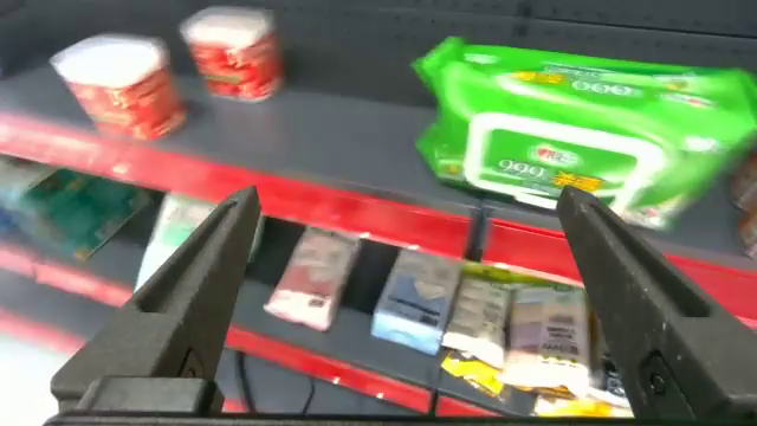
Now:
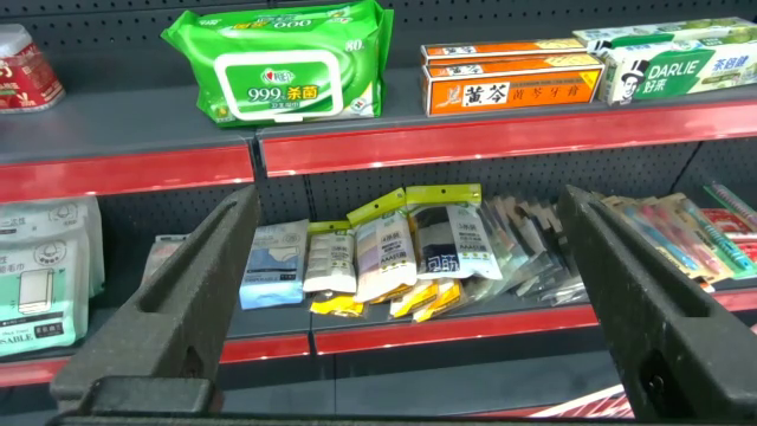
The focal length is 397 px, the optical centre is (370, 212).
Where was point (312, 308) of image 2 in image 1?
[444, 364]
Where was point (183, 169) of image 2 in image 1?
[384, 222]
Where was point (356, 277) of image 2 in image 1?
[505, 350]
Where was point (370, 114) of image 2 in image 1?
[654, 225]
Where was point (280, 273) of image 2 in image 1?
[422, 314]
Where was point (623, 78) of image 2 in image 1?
out of view
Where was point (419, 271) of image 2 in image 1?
[592, 382]
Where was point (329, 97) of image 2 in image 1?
[611, 196]
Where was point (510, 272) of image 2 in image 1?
out of view
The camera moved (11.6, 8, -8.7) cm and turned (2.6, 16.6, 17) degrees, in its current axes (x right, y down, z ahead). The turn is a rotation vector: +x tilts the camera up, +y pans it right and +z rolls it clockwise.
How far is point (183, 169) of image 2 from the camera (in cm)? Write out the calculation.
In image 1: (384, 222)
Lens distortion: small
Corrected for the turn = (384, 222) rotated by (-2.6, -16.6, -17) degrees = (274, 253)
Parallax in x = 274 - 183 = 91 px
Pixels from centre = 274 - 370 = -96 px
Depth = (focal length * move right - pixels from centre * move ahead) / parallax = (397 * 11.6 - (-96) * (-8.7)) / 91 = (4605.2 - 835.2) / 91 = 3770 / 91 = 41.4 cm
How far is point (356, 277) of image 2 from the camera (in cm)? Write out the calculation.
In image 1: (505, 350)
Lens distortion: small
Corrected for the turn = (505, 350) rotated by (-2.6, -16.6, -17) degrees = (422, 333)
Parallax in x = 422 - 356 = 66 px
Pixels from centre = 422 - 370 = 52 px
Depth = (focal length * move right - pixels from centre * move ahead) / parallax = (397 * 11.6 - 52 * (-8.7)) / 66 = (4605.2 - (-452.4)) / 66 = 5057.6 / 66 = 76.6 cm
